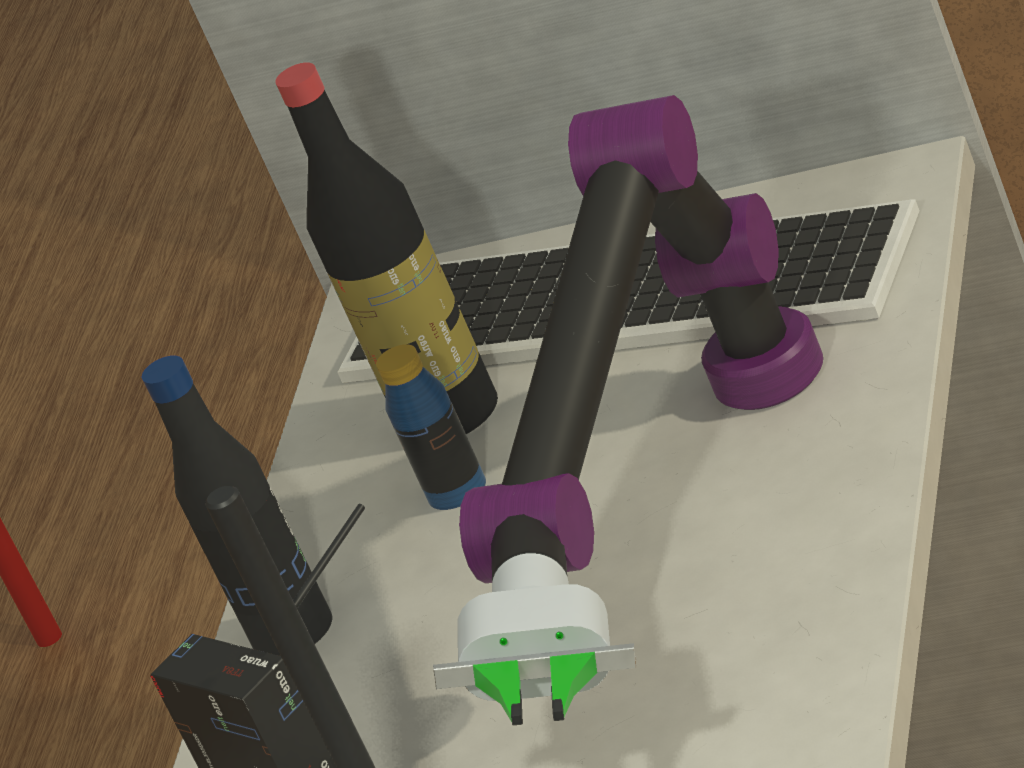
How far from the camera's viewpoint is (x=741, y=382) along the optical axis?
291.2 cm

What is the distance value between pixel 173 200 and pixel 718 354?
7.051 feet

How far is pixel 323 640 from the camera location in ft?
9.48

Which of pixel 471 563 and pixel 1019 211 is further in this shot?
pixel 1019 211

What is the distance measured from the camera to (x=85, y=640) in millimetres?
4295

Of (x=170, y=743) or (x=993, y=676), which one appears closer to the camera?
(x=993, y=676)

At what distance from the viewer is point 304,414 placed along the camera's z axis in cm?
314.1

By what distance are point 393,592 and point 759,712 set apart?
356mm

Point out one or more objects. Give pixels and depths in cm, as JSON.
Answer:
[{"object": "bottle", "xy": [235, 466], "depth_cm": 281.9}]

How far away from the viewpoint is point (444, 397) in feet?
9.62

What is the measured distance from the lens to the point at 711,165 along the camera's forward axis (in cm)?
317.6

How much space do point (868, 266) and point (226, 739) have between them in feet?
2.15

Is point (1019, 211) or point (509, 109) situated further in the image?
point (1019, 211)

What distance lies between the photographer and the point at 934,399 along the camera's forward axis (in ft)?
9.41

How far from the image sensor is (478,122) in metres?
3.19

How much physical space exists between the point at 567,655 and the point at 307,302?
2192mm

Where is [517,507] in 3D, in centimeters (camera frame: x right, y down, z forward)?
(0.3, 7.8, 266.0)

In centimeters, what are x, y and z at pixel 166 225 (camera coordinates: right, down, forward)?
(-40.8, -18.7, 496.1)
